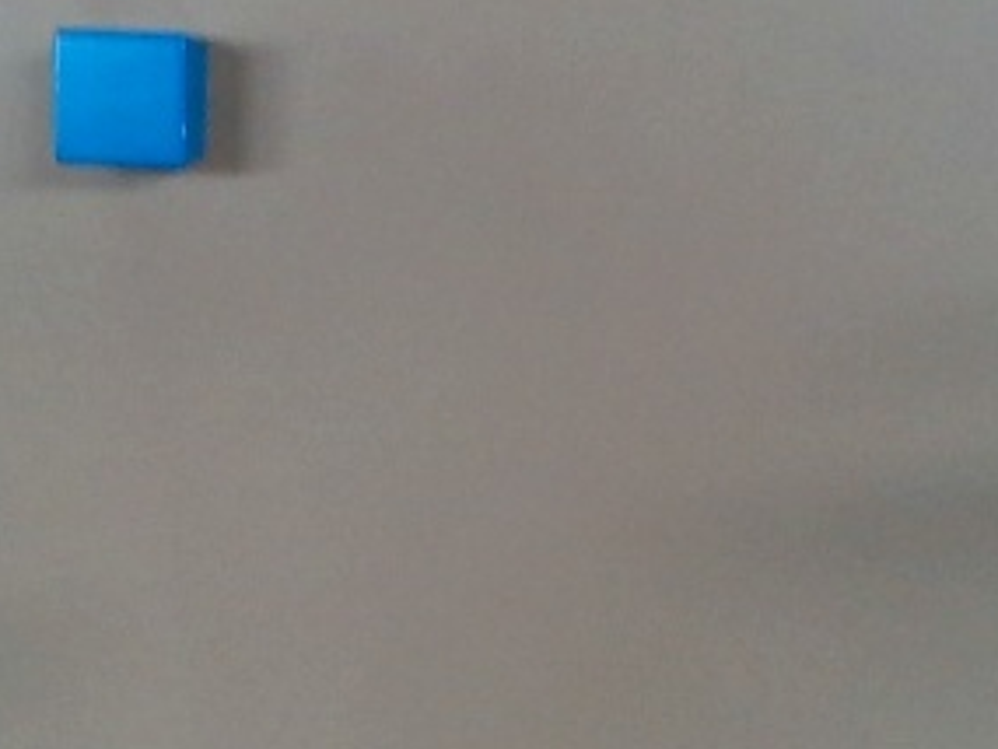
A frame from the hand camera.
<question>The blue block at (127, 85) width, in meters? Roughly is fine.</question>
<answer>0.05m</answer>
